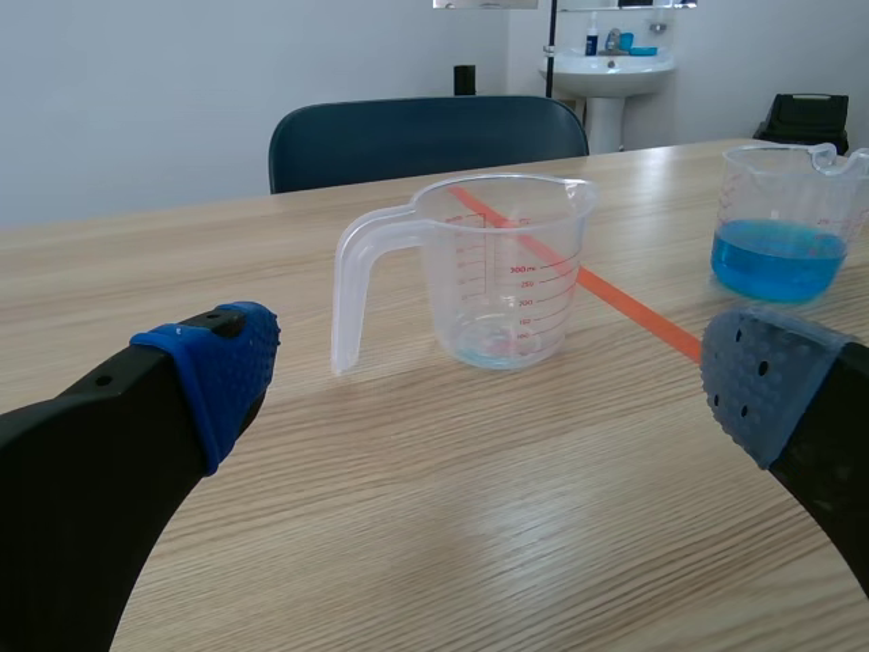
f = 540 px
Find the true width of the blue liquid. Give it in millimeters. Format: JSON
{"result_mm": 52}
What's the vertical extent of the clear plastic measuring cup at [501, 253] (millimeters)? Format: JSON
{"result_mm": 87}
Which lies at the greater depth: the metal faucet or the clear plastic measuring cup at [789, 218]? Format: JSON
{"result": "metal faucet"}
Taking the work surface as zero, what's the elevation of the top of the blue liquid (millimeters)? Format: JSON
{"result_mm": 48}
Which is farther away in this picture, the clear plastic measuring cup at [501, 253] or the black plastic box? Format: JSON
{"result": "black plastic box"}
